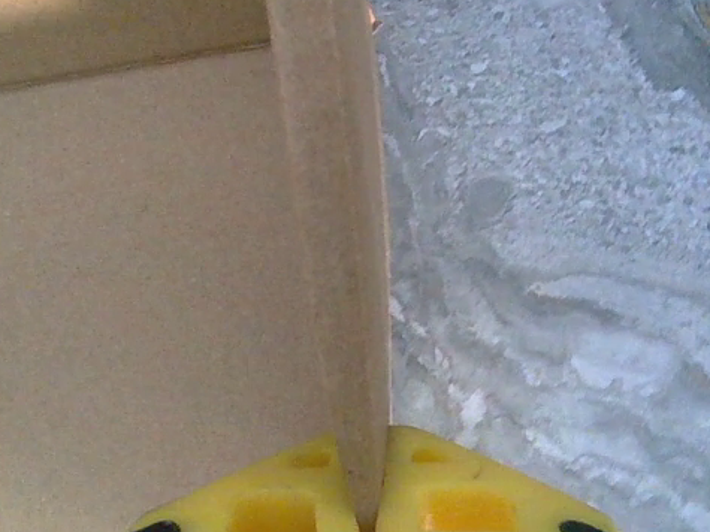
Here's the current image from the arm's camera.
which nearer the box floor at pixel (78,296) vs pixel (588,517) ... pixel (588,517)
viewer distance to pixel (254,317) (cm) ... 13
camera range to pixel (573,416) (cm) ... 14
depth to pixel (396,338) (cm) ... 15
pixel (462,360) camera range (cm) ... 15
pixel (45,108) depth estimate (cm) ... 13
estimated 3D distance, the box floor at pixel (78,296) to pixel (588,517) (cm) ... 12
